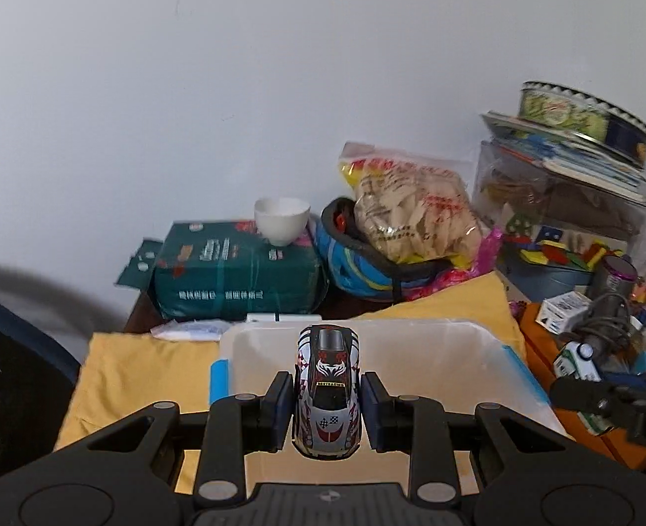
1. Give a pixel on the white plastic bin, and its distance along the optical axis in millimeters.
(515, 367), 313 mm
2. Need to know if the spot at (465, 281) is further from the camera than the spot at (427, 379). Return a boolean.
true
3. What's the range from the camera to the silver racing car?
It's 134 mm away.
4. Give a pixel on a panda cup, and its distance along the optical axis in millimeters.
This image doesn't seem to have a panda cup in it.
